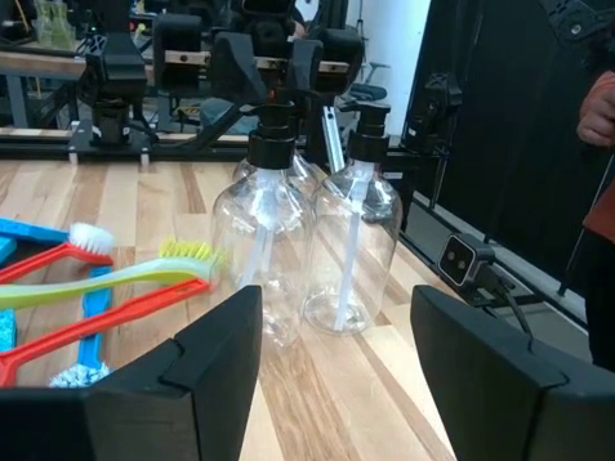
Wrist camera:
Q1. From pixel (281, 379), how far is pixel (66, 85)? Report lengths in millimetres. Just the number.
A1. 2947

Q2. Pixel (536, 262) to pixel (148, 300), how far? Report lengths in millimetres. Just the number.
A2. 2467

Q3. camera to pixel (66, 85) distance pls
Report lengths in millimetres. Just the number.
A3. 2620

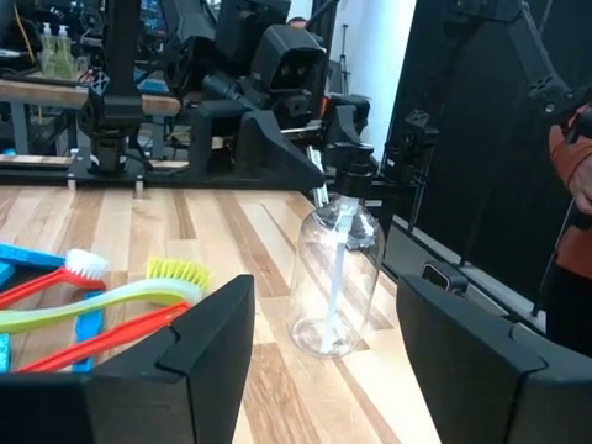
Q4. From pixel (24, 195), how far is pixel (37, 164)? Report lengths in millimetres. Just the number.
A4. 116

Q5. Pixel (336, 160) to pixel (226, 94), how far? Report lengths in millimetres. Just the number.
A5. 123

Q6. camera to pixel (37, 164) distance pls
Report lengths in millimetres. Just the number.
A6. 713

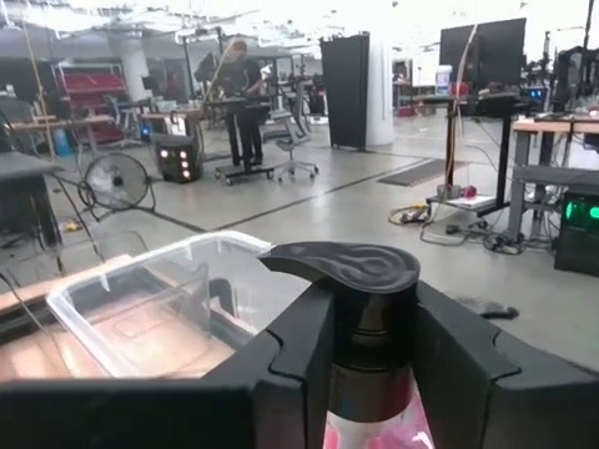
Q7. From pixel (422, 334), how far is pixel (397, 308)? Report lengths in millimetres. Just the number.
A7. 8

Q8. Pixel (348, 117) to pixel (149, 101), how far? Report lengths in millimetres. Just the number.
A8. 2595

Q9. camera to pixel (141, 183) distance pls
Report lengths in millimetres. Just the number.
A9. 3836

